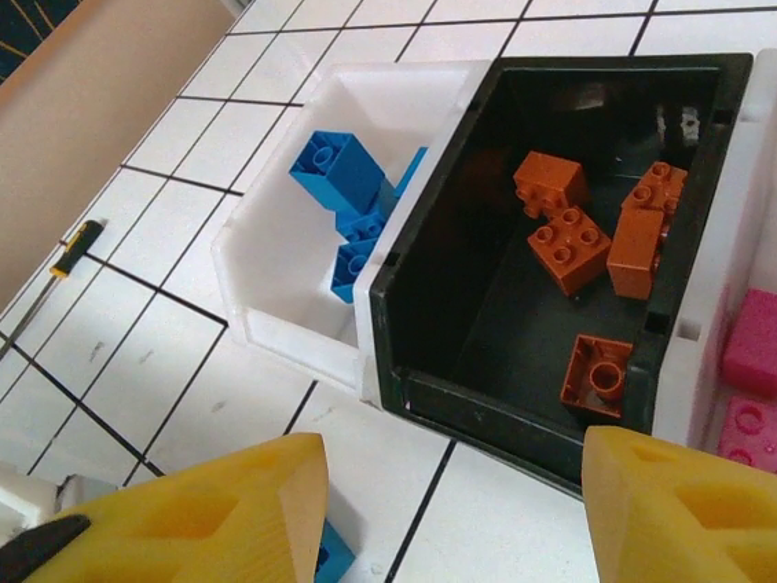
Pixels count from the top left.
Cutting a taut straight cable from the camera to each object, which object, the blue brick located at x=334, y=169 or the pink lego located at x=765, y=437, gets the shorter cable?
the pink lego

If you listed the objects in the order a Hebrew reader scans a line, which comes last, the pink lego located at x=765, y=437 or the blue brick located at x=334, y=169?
the blue brick

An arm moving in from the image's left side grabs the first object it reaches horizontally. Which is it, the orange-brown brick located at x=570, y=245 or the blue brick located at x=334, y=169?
the blue brick

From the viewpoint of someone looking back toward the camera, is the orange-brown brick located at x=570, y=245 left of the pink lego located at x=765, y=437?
no

